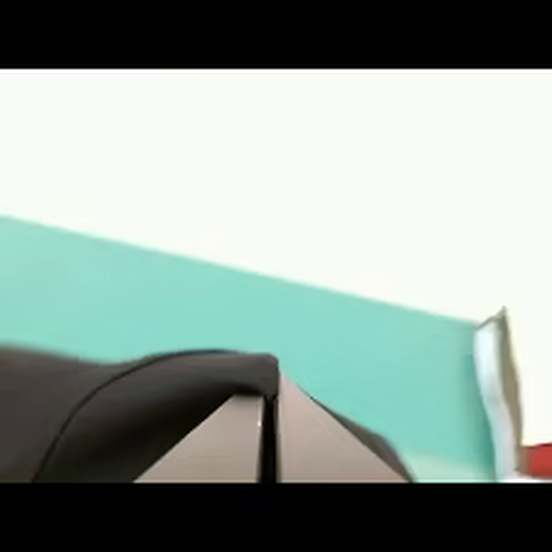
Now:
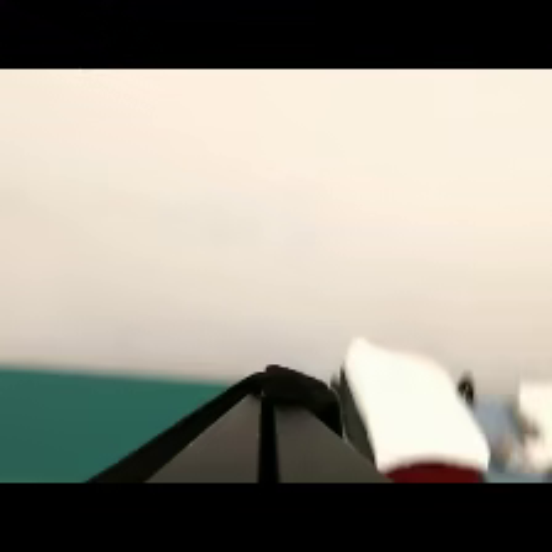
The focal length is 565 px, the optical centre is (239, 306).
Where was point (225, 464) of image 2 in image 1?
on the gripper
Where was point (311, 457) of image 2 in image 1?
on the gripper
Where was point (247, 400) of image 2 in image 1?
on the gripper
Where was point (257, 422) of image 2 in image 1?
on the gripper
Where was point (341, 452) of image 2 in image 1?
on the gripper
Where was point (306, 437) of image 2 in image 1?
on the gripper
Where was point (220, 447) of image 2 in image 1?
on the gripper
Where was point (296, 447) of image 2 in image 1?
on the gripper
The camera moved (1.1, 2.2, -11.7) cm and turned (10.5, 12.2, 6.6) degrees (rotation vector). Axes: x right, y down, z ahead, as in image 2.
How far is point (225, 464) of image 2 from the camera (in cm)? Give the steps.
Same point in image 1: it moves with the camera, so can't triangulate
Depth ≈ 11.0 cm
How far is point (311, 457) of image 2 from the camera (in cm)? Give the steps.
Same point in image 1: it moves with the camera, so can't triangulate
Depth ≈ 11.3 cm
